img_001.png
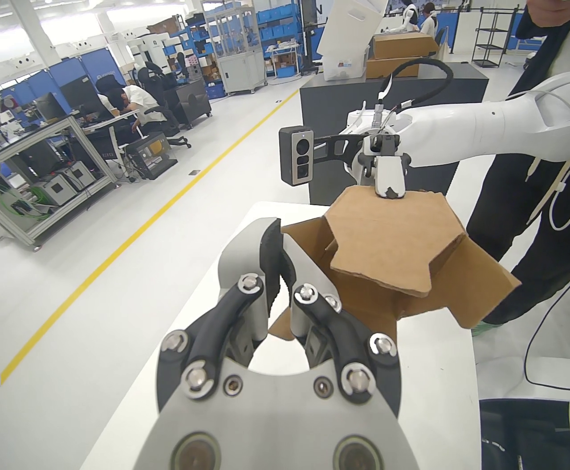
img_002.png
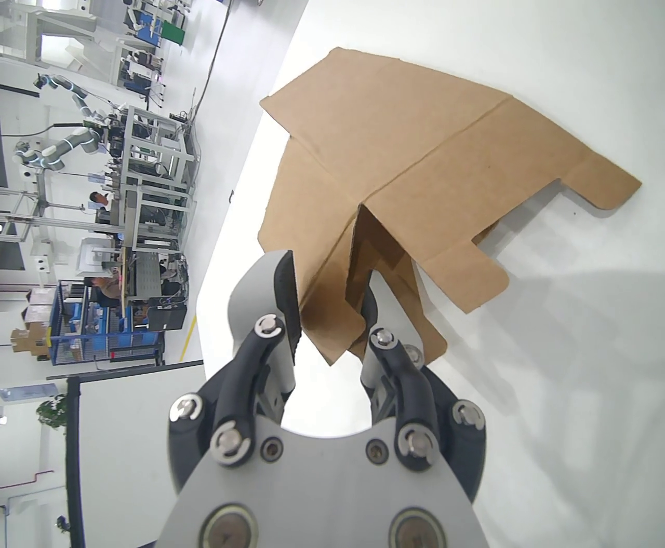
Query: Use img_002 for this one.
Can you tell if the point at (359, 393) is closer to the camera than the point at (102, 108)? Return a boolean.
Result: true
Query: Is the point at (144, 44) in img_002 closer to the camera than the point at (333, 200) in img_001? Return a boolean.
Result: false
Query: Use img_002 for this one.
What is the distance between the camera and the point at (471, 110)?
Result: 0.11 m
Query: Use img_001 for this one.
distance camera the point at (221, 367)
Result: 0.06 m
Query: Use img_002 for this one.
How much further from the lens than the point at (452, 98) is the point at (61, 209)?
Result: 3.44 m
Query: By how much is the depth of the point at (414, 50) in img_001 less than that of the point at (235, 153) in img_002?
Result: 1.45 m
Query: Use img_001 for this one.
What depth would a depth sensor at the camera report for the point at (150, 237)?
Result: 1.81 m
